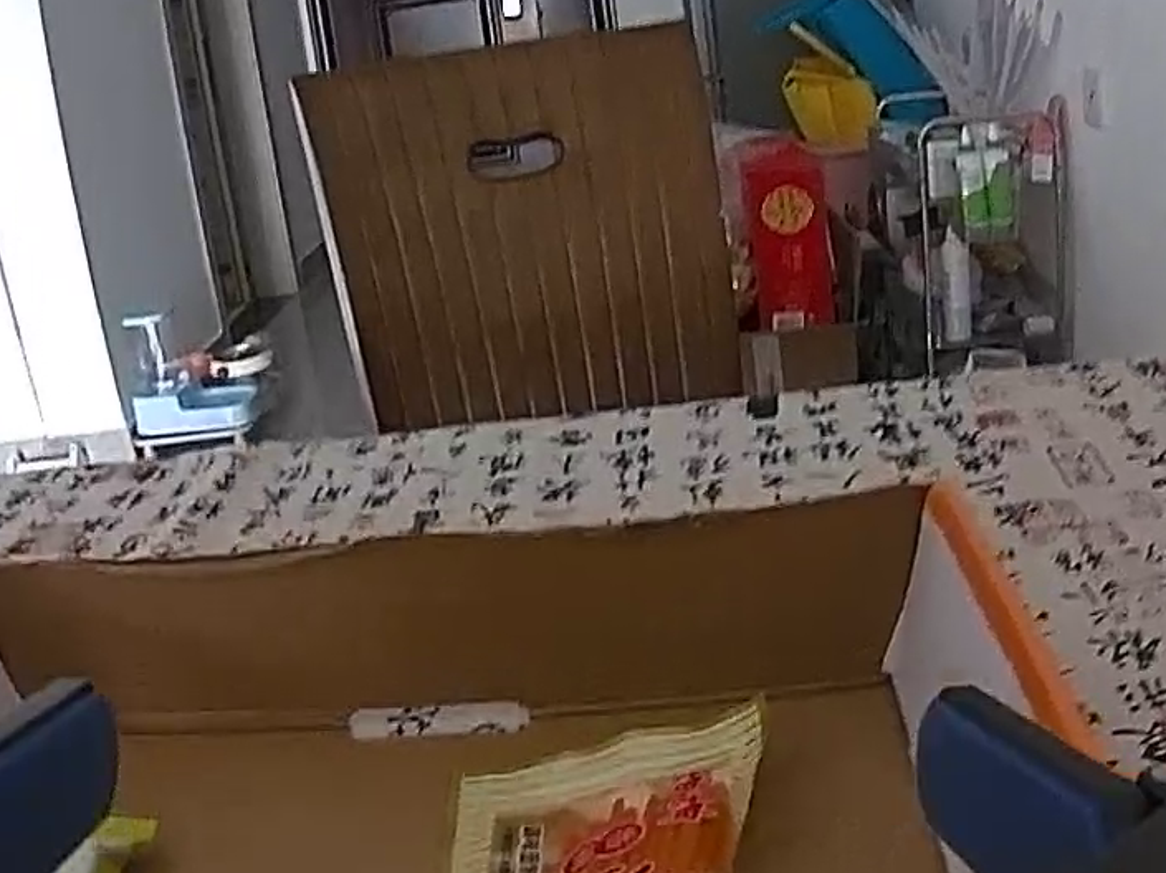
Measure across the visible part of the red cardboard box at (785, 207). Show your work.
Real size ≈ 29.7 cm
Opposite edges: (776, 137), (801, 326)
Size in the image = sqrt((801 - 776)^2 + (326 - 137)^2) = 191 px
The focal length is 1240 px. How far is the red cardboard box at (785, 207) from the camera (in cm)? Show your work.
Depth = focal length * real size / size in the image = 1240 * 29.7 / 191 = 192.8 cm
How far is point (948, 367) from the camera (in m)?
1.99
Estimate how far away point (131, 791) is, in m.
0.37
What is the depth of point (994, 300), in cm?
194.4
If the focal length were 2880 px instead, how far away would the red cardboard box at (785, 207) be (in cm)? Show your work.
Depth = focal length * real size / size in the image = 2880 * 29.7 / 191 = 447.8 cm
